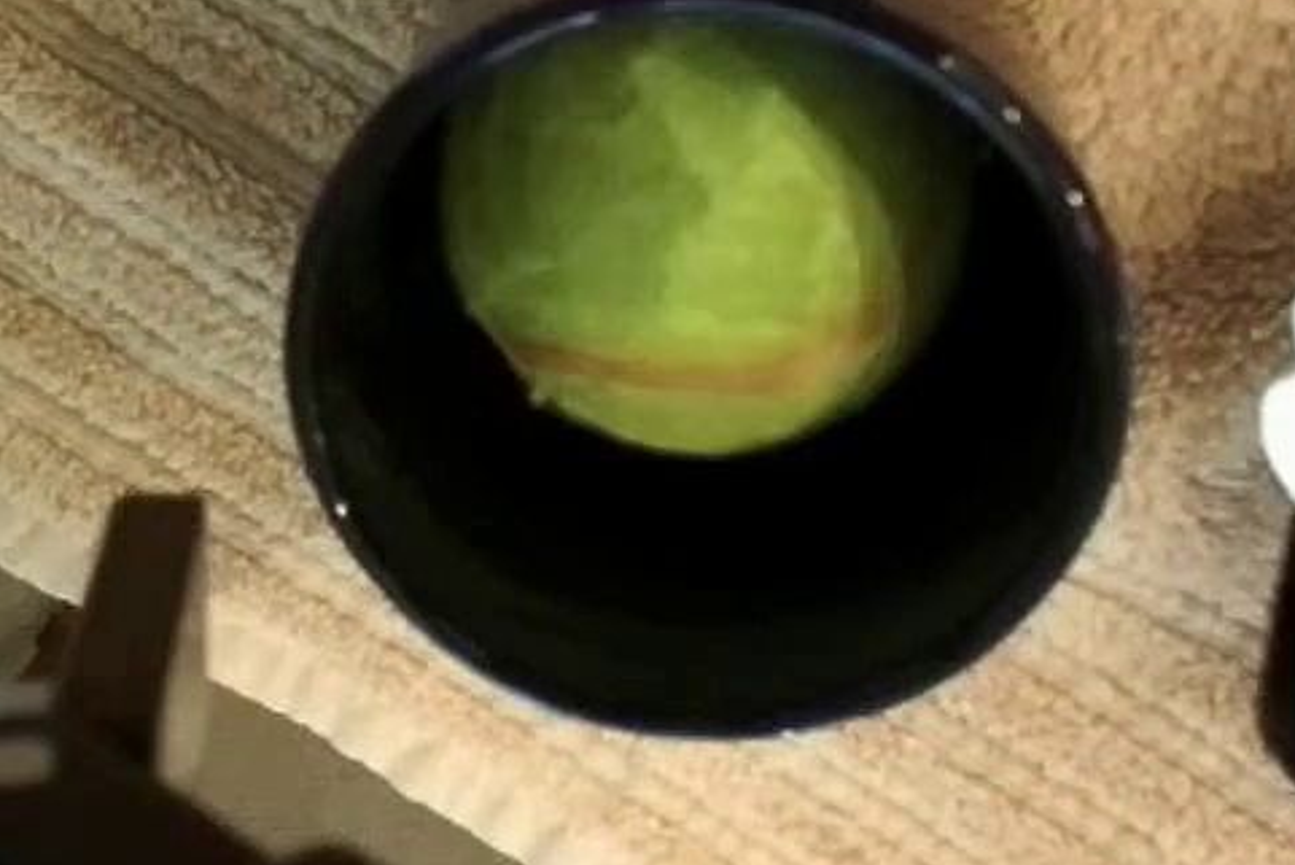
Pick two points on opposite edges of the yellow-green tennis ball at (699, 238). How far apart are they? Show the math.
Actual size: about 5.5 cm
Edge pixels: (440, 238), (962, 238)
Size in the image = 962 - 440 = 522 px
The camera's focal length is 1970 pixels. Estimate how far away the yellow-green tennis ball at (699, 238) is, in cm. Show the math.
Distance = focal length * actual size / size in the image = 1970 * 5.5 / 522 = 20.8 cm
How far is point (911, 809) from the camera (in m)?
0.32
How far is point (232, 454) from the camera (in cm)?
31.7
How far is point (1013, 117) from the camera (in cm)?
17.7
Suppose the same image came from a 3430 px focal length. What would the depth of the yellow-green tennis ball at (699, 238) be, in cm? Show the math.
Distance = focal length * actual size / size in the image = 3430 * 5.5 / 522 = 36.1 cm
